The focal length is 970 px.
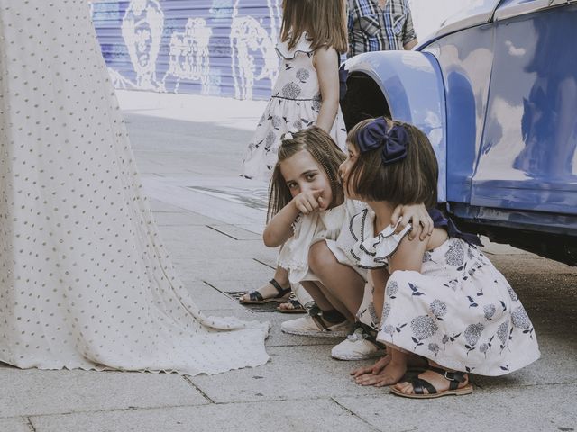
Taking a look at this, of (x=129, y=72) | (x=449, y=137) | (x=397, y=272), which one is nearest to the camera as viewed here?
(x=397, y=272)

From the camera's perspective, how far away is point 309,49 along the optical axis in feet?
14.9

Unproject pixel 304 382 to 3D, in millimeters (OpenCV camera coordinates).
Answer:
(54, 570, 3340)

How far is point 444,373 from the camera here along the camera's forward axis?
3.32 metres

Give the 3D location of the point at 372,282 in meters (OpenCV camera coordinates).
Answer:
(0.31, 0.24, 3.55)

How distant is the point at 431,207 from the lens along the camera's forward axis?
3434mm

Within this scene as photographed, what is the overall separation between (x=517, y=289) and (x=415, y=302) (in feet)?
6.89

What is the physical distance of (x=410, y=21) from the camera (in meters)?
6.15

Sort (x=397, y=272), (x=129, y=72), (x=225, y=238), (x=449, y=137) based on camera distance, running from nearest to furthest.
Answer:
(x=397, y=272), (x=449, y=137), (x=225, y=238), (x=129, y=72)

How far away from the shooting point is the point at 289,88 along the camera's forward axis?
15.2 feet

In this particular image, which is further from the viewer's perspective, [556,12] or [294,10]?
[294,10]

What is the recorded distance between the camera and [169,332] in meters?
3.66

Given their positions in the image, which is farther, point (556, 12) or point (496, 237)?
point (496, 237)

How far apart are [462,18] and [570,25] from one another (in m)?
0.85

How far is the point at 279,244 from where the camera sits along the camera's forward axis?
4.01 m

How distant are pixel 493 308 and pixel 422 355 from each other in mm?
288

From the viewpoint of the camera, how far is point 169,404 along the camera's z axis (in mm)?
3004

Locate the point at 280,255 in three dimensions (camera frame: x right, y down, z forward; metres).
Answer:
(-0.03, 0.16, 3.97)

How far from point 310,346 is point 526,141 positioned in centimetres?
115

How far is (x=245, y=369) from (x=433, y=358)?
2.19ft

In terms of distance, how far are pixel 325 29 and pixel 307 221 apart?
1.08 m

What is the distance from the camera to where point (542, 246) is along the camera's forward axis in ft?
13.7

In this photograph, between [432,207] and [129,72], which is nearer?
[432,207]
